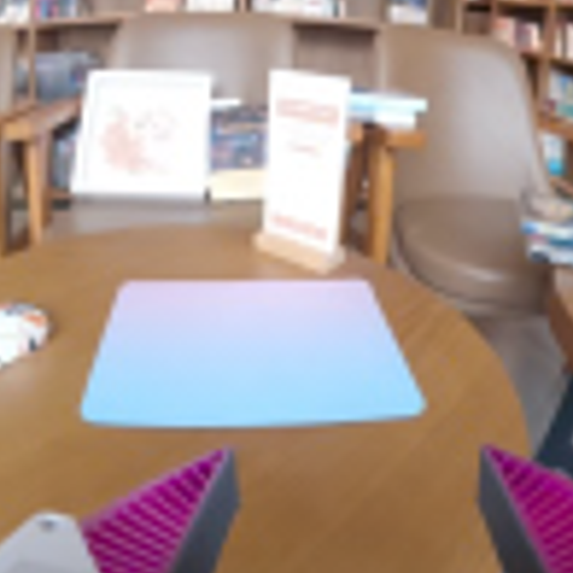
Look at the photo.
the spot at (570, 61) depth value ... 93.7 inches
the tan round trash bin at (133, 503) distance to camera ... Not visible
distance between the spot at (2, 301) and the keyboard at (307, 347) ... Not in the image
